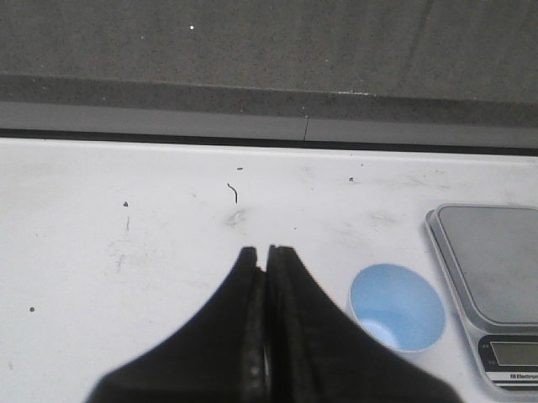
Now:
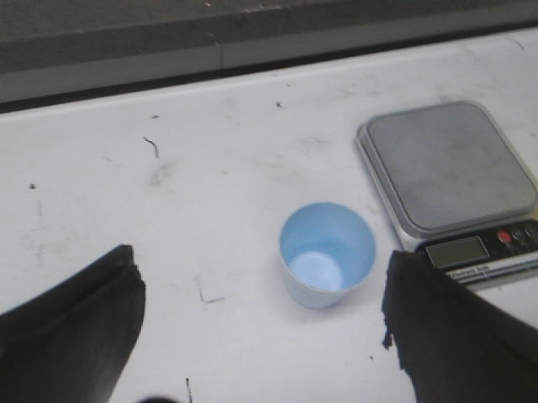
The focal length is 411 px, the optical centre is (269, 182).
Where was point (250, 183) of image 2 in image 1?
[317, 243]
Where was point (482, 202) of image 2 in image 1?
out of view
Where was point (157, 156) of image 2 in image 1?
[236, 202]
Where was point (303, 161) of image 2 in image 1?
[370, 234]
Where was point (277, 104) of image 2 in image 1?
[350, 179]
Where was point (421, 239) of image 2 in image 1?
[486, 332]
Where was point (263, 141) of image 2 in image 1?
[334, 208]
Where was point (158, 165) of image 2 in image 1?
[236, 209]
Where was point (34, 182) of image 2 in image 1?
[128, 201]
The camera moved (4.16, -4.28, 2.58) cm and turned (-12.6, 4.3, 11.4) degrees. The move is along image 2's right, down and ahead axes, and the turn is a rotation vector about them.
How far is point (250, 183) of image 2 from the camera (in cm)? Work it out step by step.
Match in image 1: (317, 243)
Lens distortion: small
Corrected for the turn = (317, 243) rotated by (12.6, -4.3, -11.4) degrees = (288, 145)
Shift in x = 288 - 250 = 38 px
Pixels from centre = 288 - 269 = 19 px
Depth = (focal length × move right - pixels from centre × move ahead) / shift = (411 × 4.16 - 19 × 2.58) / 38 = (1709.76 - 49.02) / 38 = 1660.74 / 38 = 43.7 cm
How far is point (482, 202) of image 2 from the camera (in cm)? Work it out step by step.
Match in image 1: out of view, so can't triangulate
Estimated depth ≈ 38.9 cm
